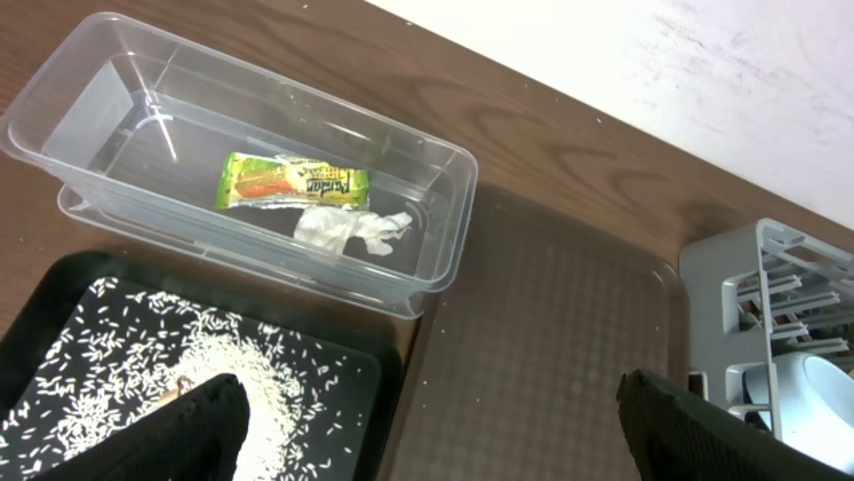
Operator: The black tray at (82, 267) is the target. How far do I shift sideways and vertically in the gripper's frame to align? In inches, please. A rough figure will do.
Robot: 11 inches left / 4 inches down
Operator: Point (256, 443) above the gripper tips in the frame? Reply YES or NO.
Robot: NO
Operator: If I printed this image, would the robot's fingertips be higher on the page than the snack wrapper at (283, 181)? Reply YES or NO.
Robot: NO
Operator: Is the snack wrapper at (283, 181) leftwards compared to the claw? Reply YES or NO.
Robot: YES
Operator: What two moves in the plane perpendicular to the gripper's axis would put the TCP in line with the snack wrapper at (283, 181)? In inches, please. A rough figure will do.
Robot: 5 inches left / 2 inches down
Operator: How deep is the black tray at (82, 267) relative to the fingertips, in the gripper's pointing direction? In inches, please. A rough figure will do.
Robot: roughly 9 inches
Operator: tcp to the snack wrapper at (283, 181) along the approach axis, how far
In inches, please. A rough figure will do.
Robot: roughly 13 inches
